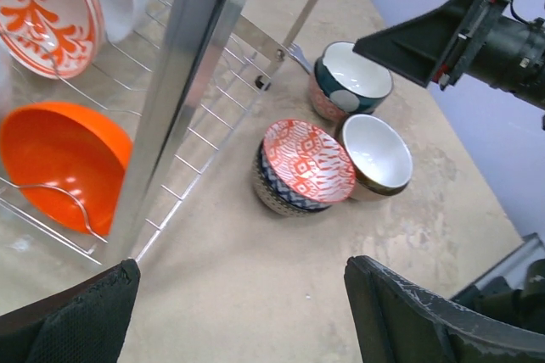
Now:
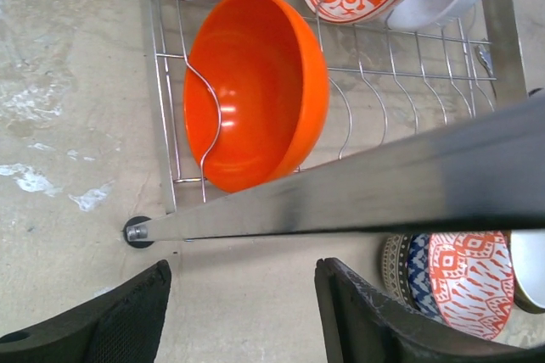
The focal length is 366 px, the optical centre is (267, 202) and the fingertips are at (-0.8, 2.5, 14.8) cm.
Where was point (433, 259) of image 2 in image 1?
[292, 172]
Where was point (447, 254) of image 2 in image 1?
[299, 163]
